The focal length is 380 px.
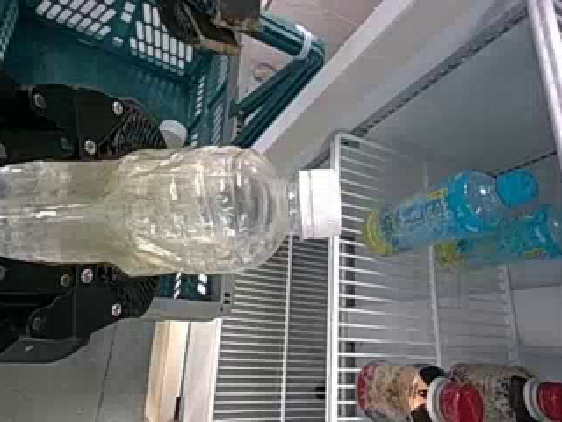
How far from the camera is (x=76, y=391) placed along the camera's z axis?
3.342 feet

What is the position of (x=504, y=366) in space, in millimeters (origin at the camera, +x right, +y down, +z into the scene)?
(264, 184, 444)

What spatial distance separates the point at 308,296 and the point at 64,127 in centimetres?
86.0

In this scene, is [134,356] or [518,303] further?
[134,356]

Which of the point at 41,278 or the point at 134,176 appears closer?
the point at 41,278

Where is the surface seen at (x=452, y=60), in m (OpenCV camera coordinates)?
(0.179, -0.157, 0.393)

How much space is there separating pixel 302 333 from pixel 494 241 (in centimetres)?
55.5

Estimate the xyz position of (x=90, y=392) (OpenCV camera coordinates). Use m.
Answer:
(-0.516, 0.493, 1.032)

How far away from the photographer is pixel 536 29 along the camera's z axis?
274 millimetres

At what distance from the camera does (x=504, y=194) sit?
0.346 m

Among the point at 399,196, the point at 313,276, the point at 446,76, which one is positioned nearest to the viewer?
the point at 446,76

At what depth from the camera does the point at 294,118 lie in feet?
1.698

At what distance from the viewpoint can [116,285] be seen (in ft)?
0.486

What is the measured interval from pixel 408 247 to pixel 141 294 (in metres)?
0.359

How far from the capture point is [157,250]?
14.9 cm

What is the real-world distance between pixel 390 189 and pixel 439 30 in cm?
25.7

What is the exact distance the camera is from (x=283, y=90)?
0.259 metres

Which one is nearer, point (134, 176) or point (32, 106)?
point (32, 106)

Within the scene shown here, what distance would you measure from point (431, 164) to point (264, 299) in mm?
489

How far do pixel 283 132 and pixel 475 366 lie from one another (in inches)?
15.64

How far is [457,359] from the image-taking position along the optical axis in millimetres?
558

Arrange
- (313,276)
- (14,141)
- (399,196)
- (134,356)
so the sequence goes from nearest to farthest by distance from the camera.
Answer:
(14,141), (399,196), (313,276), (134,356)

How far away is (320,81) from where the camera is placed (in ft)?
1.530
